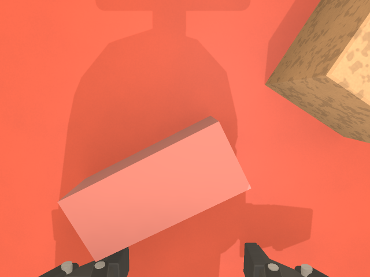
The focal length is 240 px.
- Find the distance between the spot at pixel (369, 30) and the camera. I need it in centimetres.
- 6.8 cm
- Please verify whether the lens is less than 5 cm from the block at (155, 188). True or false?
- false
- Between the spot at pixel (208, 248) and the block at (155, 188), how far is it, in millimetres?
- 63 mm
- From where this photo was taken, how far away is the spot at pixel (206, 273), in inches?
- 5.6 in
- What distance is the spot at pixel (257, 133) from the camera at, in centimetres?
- 12.9 cm
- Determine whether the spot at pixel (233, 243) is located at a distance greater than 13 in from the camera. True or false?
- false
